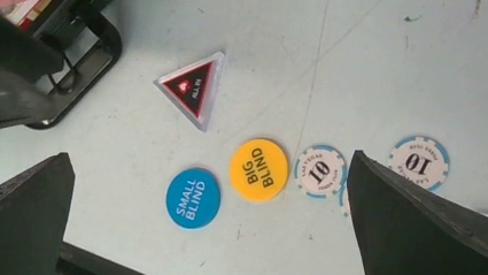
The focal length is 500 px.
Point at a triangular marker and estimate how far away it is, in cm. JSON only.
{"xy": [186, 85], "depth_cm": 45.1}
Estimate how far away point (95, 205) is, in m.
0.469
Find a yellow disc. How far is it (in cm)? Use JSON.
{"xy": [257, 166], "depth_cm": 40.2}
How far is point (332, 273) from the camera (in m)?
0.361
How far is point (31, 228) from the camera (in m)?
0.115
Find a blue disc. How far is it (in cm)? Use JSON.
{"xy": [193, 196], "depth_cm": 42.1}
